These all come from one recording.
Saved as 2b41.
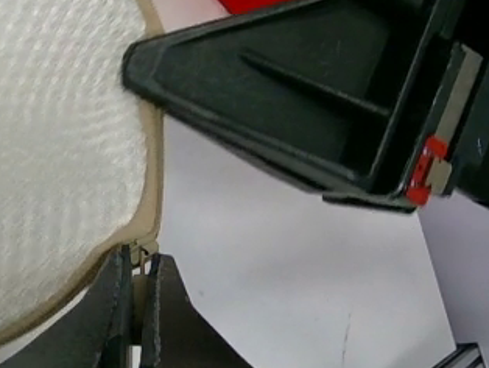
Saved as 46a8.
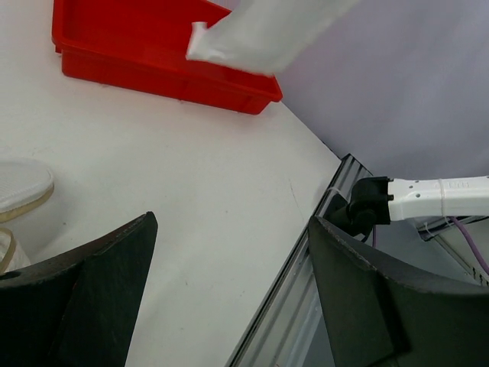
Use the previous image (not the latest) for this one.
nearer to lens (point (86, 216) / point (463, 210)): point (86, 216)
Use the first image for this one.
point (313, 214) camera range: 55.4 cm
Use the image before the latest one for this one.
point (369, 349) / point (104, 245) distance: 46.8 cm
